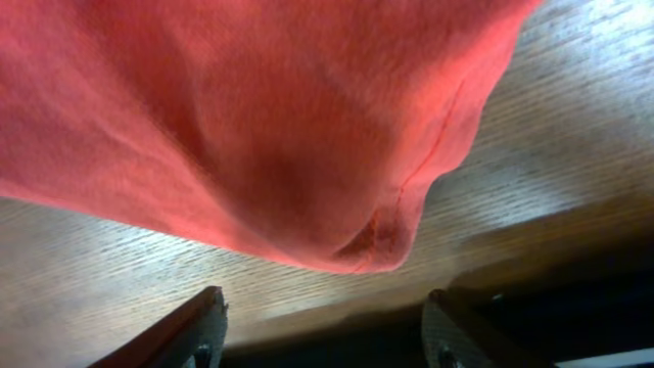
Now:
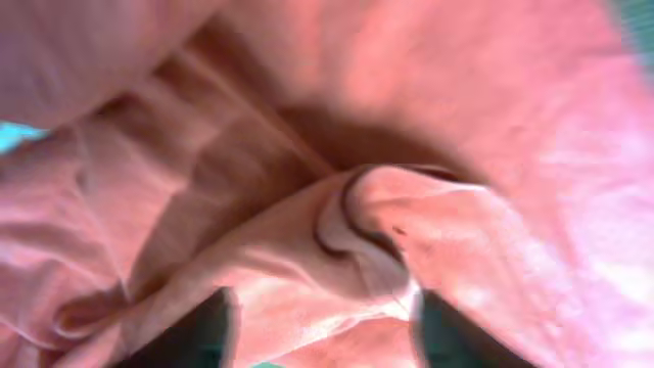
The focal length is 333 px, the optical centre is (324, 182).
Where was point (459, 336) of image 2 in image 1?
on the gripper
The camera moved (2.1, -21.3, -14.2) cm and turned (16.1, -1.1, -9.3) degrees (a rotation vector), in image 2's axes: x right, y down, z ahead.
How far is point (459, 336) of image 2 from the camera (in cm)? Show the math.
Same point in image 1: it moves with the camera, so can't triangulate
Depth ≈ 6.5 cm
